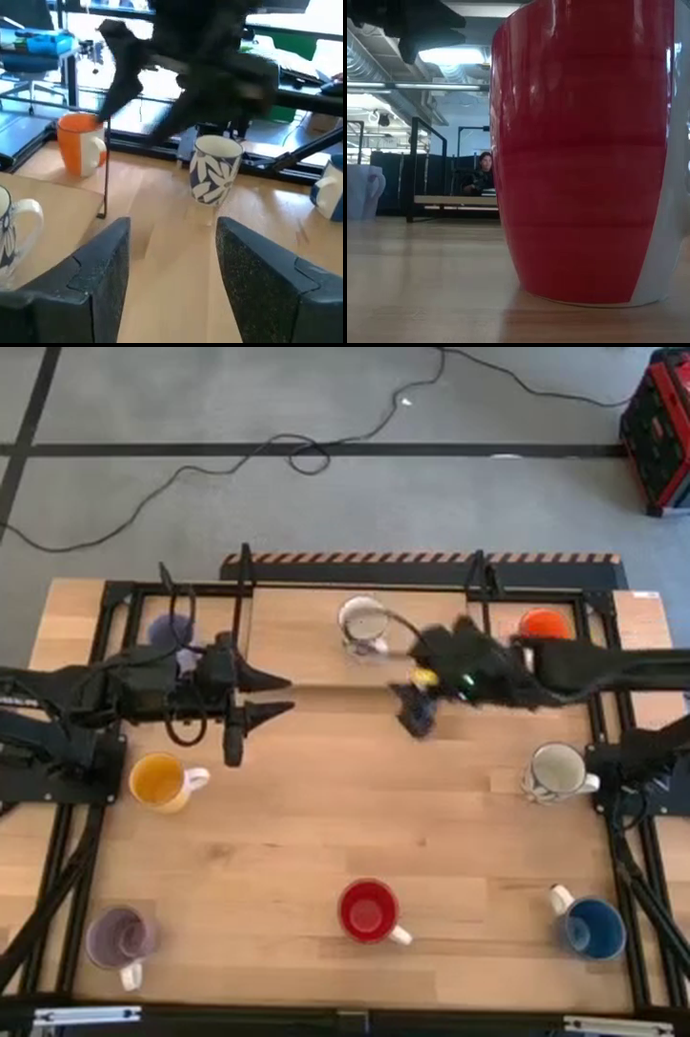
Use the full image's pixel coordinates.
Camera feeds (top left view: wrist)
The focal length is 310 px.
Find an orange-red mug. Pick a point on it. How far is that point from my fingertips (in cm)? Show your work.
Where the fingertips would meet: at (172, 228), depth ≈ 11.0 cm
Orange-red mug: at (78, 143), depth ≈ 54.5 cm
Ahead = object depth - fingertip depth = 54.5 - 11.0 = 43.5 cm
Right of the fingertips ≈ -12.5 cm
Down from the fingertips ≈ -7.4 cm
Distance = √(ahead² + right² + down²) = √(43.5² + (-12.5)² + (-7.4)²) = 45.9 cm
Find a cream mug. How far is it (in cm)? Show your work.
Position in the image: (214, 170)
Edge pixels: (206, 204), (221, 136)
Span in pixels = √((221 - 206)² + (204 - 136)²) = 70 px
True span ≈ 12.5 cm
Depth = focal length × true span / span in pixels = 310 × 12.5 / 70 = 55.4 cm
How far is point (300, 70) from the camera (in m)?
1.13
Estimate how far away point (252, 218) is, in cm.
54.3
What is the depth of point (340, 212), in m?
0.53
